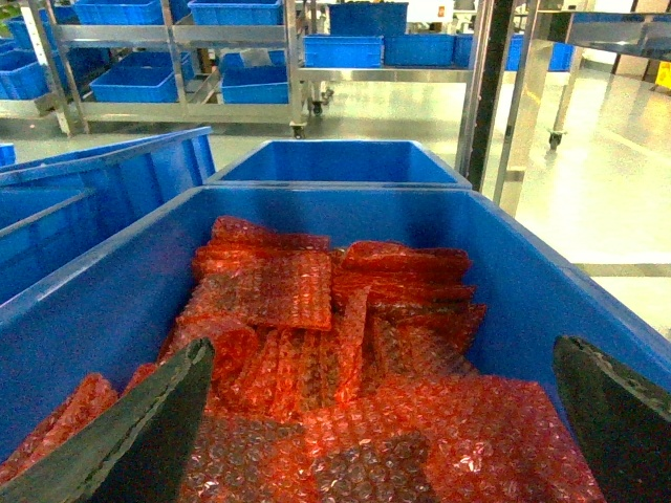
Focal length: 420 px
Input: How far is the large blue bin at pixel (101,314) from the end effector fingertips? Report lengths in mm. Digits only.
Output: 269
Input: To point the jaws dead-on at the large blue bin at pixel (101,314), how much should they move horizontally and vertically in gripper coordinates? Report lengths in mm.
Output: 184 to the left and 114 down
